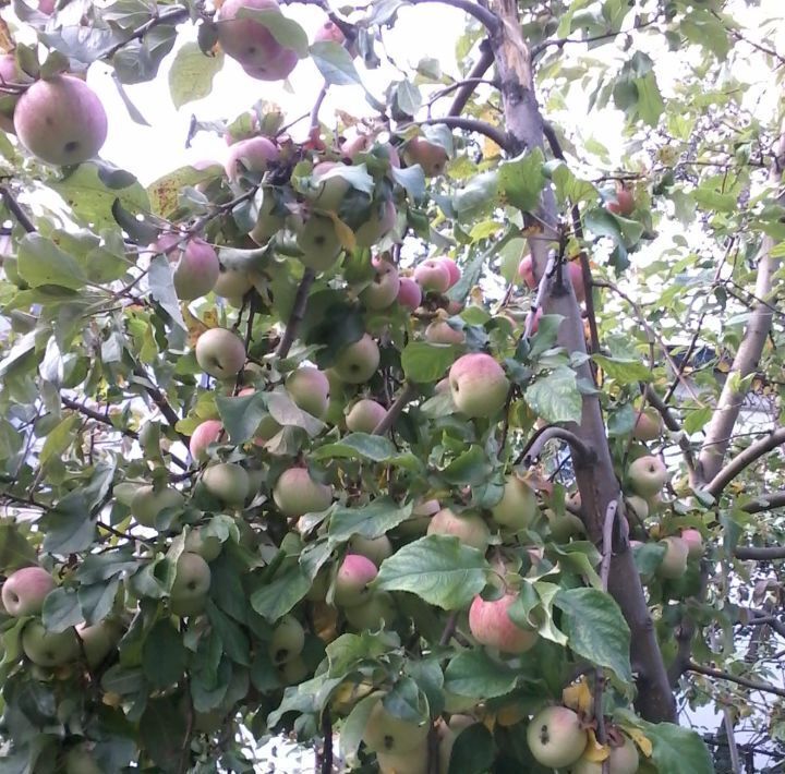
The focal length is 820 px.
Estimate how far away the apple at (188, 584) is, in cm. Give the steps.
Edge pixels: (196, 553), (184, 616)
True size: about 6.1 cm
Apparent size = sqrt((196 - 184)^2 + (616 - 553)^2) = 64 px
Depth = focal length * true size / apparent size = 820 * 6.1 / 64 = 78.2 cm
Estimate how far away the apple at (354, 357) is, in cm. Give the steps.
Edge pixels: (376, 342), (339, 379)
True size: about 6.2 cm
Apparent size = sqrt((376 - 339)^2 + (379 - 342)^2) = 52 px
Depth = focal length * true size / apparent size = 820 * 6.2 / 52 = 97.8 cm
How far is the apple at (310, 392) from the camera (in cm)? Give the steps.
Edge pixels: (313, 366), (313, 416)
True size: about 5.4 cm
Apparent size = 416 - 366 = 50 px
Depth = focal length * true size / apparent size = 820 * 5.4 / 50 = 88.6 cm
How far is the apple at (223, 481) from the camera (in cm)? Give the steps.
Edge pixels: (201, 480), (250, 480)
True size: about 5.1 cm
Apparent size = 250 - 201 = 49 px
Depth = focal length * true size / apparent size = 820 * 5.1 / 49 = 85.3 cm
